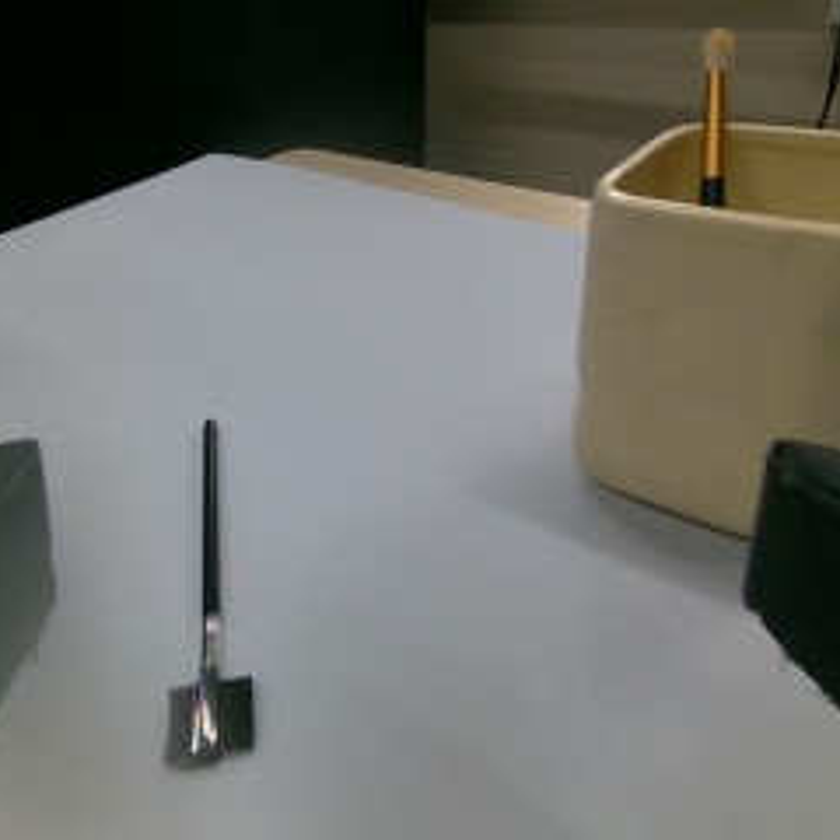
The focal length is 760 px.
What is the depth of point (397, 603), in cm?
24.6
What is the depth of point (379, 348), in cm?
37.8
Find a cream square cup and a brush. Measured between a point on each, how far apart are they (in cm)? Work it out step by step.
Cream square cup: pixel (743, 309), depth ≈ 20.2 cm
Brush: pixel (722, 40), depth ≈ 24.8 cm
Difference in the image plane ≈ 9.7 cm
Depth difference = 24.8 − 20.2 = 4.6 cm
Distance = √(difference in the image plane² + depth difference²) = √(9.7² + 4.6²) = 10.7 cm
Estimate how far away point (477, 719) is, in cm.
20.9
